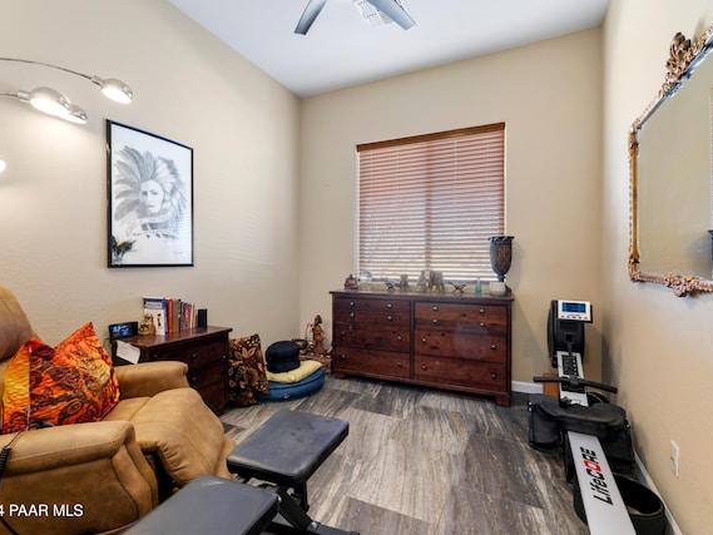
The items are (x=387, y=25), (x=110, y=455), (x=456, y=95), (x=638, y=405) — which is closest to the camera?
(x=110, y=455)

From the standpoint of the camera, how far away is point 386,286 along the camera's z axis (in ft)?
12.1

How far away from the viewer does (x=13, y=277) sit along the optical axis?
5.93 feet

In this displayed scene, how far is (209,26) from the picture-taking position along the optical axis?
113 inches

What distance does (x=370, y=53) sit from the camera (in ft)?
10.6

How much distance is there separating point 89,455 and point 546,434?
2357mm

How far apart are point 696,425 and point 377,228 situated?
298 centimetres

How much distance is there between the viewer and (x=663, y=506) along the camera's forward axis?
1.39 meters

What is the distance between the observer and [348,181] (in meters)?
3.92

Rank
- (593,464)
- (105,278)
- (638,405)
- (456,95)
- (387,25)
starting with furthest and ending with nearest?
(456,95) > (387,25) > (105,278) > (638,405) > (593,464)

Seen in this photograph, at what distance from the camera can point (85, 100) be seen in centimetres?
210

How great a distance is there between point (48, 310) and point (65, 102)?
118 cm

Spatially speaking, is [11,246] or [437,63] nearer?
[11,246]

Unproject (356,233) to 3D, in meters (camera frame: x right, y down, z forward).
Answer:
(0.00, -0.41, 3.90)

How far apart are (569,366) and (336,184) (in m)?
2.99

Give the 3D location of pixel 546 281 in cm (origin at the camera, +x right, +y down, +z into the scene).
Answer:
(179, 13, 303)

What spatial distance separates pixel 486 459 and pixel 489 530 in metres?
0.58

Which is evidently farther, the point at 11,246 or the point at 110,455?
the point at 11,246

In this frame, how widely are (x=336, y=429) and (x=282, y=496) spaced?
30cm

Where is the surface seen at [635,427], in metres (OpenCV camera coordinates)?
(1.64, 0.94, 1.89)

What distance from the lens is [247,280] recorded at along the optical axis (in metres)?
3.40

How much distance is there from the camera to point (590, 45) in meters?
2.87

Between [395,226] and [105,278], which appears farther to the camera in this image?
[395,226]
